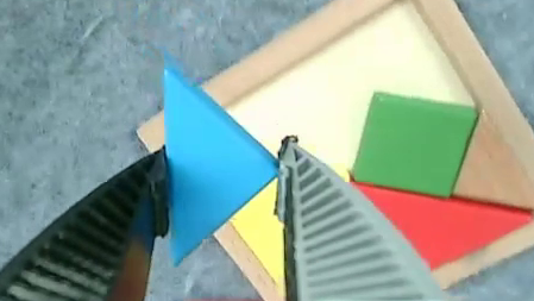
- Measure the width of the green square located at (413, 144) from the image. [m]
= 0.037
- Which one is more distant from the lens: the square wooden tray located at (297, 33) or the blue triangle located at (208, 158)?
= square wooden tray
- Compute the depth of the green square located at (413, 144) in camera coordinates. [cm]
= 19.5
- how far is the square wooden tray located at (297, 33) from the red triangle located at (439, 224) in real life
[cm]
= 8.9
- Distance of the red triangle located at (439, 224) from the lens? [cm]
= 20.2
